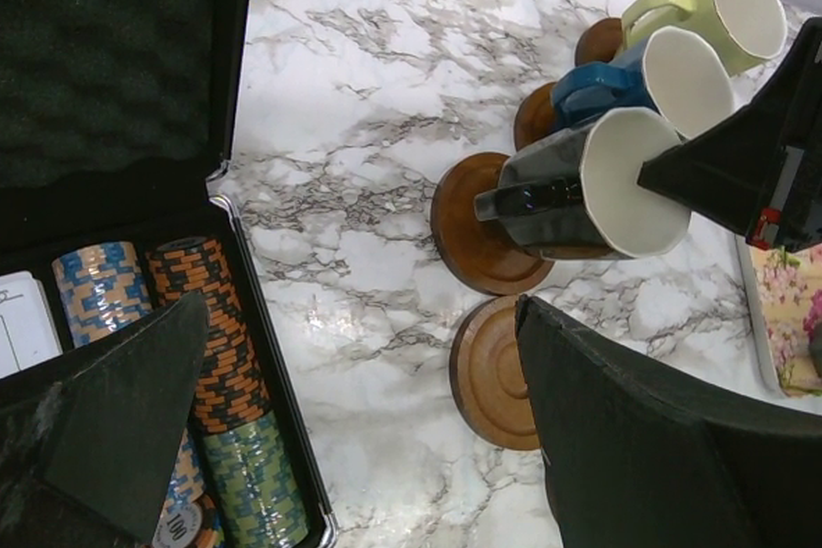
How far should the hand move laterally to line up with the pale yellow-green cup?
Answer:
266 mm right.
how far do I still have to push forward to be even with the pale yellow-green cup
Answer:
Around 311 mm.
